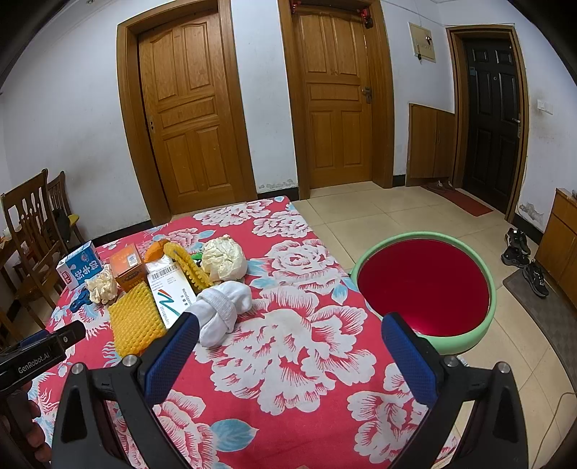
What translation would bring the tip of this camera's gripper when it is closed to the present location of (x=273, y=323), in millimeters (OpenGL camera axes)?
(-18, -40, -97)

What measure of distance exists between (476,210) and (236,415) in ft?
7.743

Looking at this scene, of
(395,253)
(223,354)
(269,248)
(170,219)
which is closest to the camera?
(223,354)

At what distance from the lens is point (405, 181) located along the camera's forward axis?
2014 millimetres

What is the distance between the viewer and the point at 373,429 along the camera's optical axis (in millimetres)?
120

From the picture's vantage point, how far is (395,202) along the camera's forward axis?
1.729m

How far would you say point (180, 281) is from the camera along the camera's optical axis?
0.247 metres

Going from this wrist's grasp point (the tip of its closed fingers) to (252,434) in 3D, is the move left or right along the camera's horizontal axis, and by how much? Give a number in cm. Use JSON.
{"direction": "left", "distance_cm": 3.0}

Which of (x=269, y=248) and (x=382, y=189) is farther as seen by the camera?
(x=382, y=189)

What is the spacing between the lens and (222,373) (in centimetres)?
18.0

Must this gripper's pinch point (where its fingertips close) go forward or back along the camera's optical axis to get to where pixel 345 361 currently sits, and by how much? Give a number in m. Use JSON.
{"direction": "forward", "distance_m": 0.049}

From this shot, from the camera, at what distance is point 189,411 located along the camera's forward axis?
0.146 m

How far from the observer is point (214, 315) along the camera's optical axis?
0.675ft

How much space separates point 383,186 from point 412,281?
1903mm

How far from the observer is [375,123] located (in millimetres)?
1805

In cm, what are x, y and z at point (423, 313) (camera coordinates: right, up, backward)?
(30.6, -14.2, -42.6)

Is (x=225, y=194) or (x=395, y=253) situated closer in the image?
(x=395, y=253)

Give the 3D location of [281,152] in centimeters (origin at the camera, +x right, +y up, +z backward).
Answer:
(-6.2, 79.5, -165.7)

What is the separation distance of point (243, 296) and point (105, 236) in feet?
7.527

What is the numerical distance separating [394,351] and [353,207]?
171.9cm

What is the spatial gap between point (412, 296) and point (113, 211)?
7.410 feet

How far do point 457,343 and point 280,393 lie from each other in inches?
7.95

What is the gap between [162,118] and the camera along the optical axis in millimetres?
1462

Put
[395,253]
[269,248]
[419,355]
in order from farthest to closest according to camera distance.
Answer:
[395,253], [269,248], [419,355]

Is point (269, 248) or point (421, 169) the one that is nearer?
point (269, 248)

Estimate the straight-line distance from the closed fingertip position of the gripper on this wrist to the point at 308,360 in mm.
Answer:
87

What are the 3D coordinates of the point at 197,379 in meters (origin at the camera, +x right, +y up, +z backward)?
(-0.089, -0.124, -0.174)
